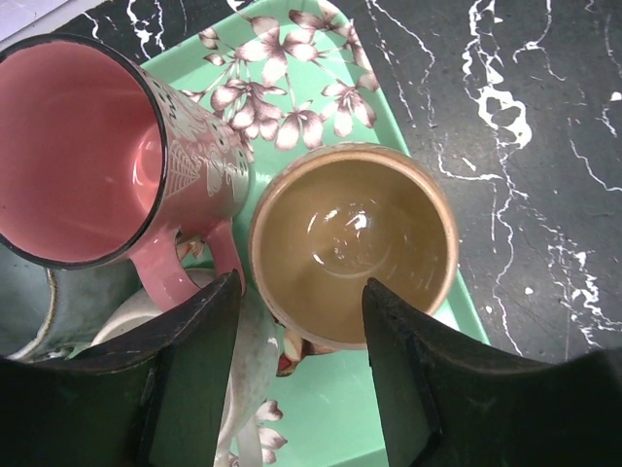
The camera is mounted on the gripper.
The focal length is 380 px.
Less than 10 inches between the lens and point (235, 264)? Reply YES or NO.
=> YES.
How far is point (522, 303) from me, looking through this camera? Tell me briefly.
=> Around 9.5 inches.
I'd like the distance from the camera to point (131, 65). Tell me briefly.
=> Roughly 5.3 inches.
